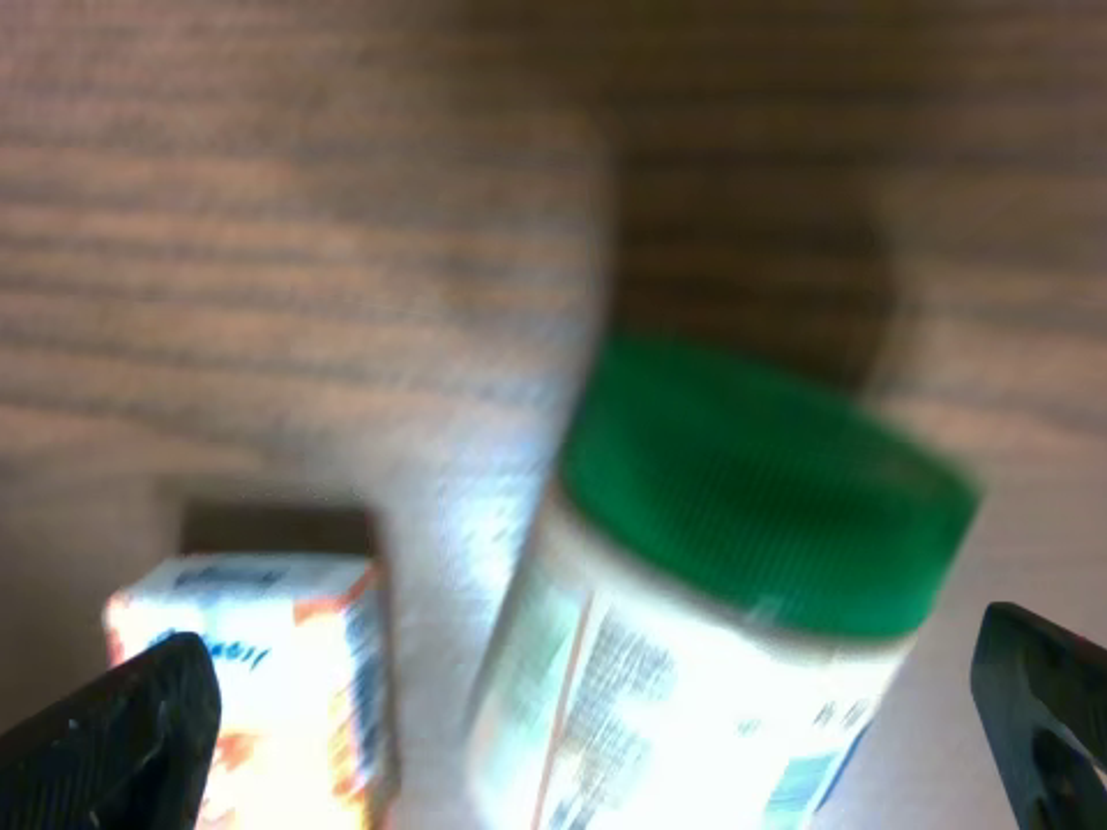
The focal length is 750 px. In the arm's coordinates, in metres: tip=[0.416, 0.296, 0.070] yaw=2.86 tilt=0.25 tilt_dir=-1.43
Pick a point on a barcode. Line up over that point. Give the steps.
Barcode: at (808, 771)
Going straight down, the gripper lands at: (589, 626)
Gap right in the picture ≈ 0.034 m
Gap up in the picture ≈ -0.024 m
Picture right, in the arm's axes = (cos(yaw), sin(yaw)) = (cos(2.86), sin(2.86)) = (-0.961, 0.278)
Picture up, in the arm's axes = (-sin(yaw), cos(yaw)) = (-0.278, -0.961)
Move = gap right * picture right + gap up * picture up = 0.034 * (-0.961, 0.278) + (-0.024) * (-0.278, -0.961) = (-0.026, 0.033) m
Target = tip + move = (0.416, 0.296) + (-0.026, 0.033) = (0.390, 0.329) m
Length of the move = sqrt((-0.026)^2 + 0.033^2) = 0.042 m
Already lined up (within 0.02 m)? 0.042 >= 0.02, so no
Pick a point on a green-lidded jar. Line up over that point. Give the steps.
Green-lidded jar: at (752, 522)
Going straight down, the gripper lands at: (589, 626)
Gap right in the picture ≈ 0.023 m
Gap up in the picture ≈ 0.016 m
Picture right, in the arm's axes = (cos(yaw), sin(yaw)) = (cos(2.86), sin(2.86)) = (-0.961, 0.278)
Picture up, in the arm's axes = (-sin(yaw), cos(yaw)) = (-0.278, -0.961)
Move = gap right * picture right + gap up * picture up = 0.023 * (-0.961, 0.278) + 0.016 * (-0.278, -0.961) = (-0.027, -0.009) m
Target = tip + move = (0.416, 0.296) + (-0.027, -0.009) = (0.389, 0.287) m
Length of the move = sqrt((-0.027)^2 + (-0.009)^2) = 0.028 m
Already lined up (within 0.02 m)? 0.028 >= 0.02, so no
